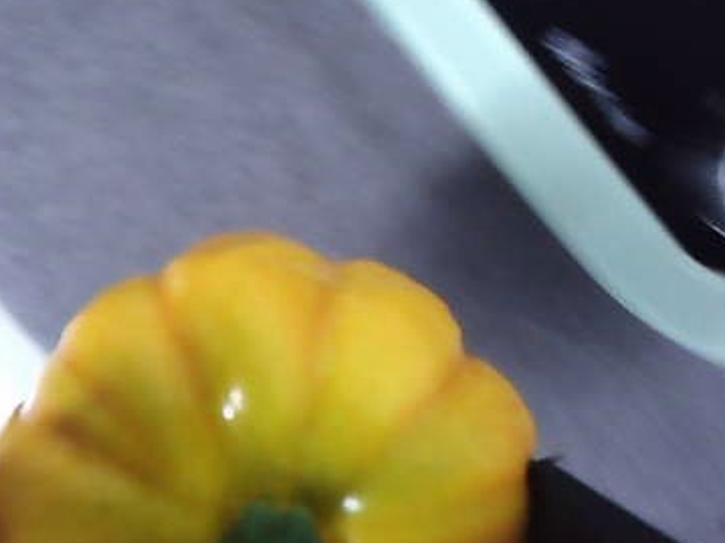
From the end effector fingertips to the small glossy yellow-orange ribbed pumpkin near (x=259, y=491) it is 2.1 centimeters.
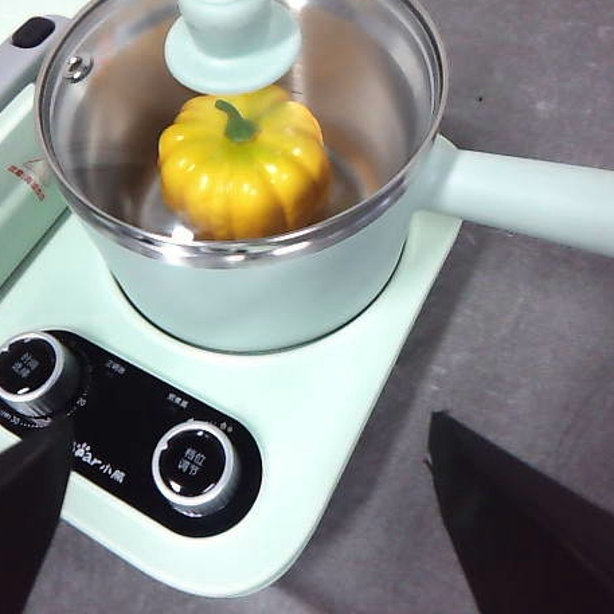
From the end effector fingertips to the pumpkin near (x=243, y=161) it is 16.3 centimeters.
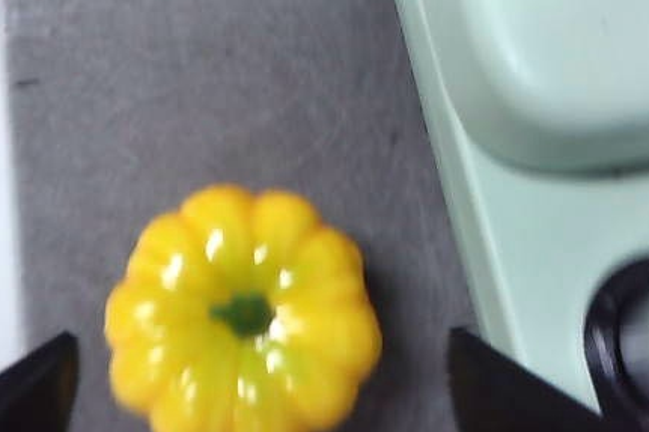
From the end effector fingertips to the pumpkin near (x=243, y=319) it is 6.6 centimeters.
